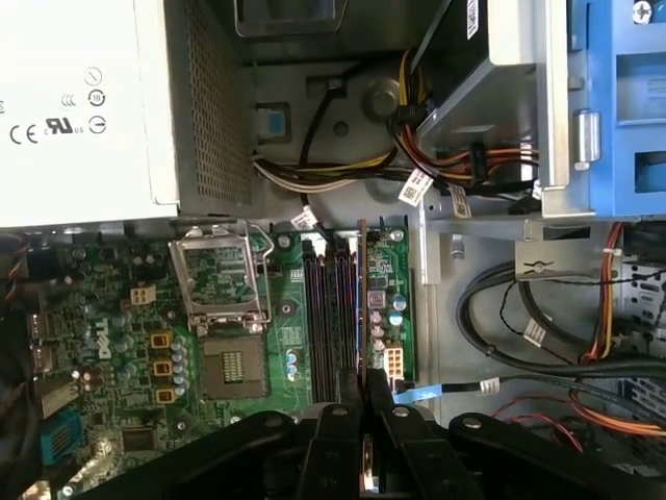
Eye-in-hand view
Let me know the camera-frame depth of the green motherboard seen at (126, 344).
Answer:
Somewhere near 26.7 centimetres.
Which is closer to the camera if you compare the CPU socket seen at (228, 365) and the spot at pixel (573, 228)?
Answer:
The closer one is the spot at pixel (573, 228).
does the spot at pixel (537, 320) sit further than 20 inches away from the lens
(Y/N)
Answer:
N
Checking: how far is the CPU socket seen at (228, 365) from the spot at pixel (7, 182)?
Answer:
My estimate is 17.9 centimetres.
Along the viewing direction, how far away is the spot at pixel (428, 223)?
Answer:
Estimated at 26.2 centimetres.
